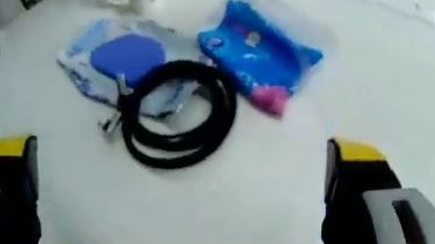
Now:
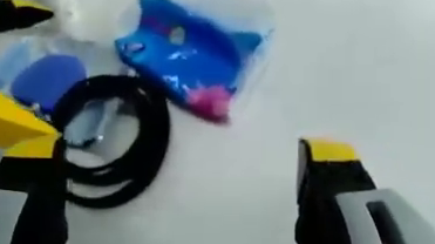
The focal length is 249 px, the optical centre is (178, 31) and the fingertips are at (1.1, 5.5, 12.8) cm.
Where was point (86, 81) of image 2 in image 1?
[167, 63]
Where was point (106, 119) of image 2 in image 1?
[183, 97]
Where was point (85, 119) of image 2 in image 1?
[162, 94]
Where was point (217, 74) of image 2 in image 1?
[280, 78]
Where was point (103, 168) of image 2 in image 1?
[174, 137]
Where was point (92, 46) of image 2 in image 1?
[173, 33]
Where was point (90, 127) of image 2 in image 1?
[167, 102]
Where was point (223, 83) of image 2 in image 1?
[284, 86]
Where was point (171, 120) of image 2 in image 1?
[238, 108]
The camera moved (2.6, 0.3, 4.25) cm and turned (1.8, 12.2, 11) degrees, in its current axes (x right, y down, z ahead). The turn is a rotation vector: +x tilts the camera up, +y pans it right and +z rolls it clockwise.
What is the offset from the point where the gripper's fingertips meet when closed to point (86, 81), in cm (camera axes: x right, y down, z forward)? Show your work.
In image 1: (167, 63)
Lens distortion: too large to triangulate
Estimated depth ≈ 20.0 cm
Right of the camera ≈ -7.9 cm
Down from the camera ≈ 4.3 cm
From the fingertips = (right, down, depth) - fingertips = (-7.9, 4.3, 20.0) - (1.1, 5.5, 12.8) = (-9.0, -1.2, 7.2) cm
Would the fingertips close on that exact spot? no
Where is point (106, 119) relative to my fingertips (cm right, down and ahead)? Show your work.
In image 1: (183, 97)
Lens distortion: too large to triangulate
Estimated depth ≈ 17.4 cm
Right of the camera ≈ -5.4 cm
Down from the camera ≈ 6.6 cm
From the fingertips = (right, down, depth) - fingertips = (-5.4, 6.6, 17.4) - (1.1, 5.5, 12.8) = (-6.5, 1.1, 4.6) cm
Would the fingertips close on that exact spot? no
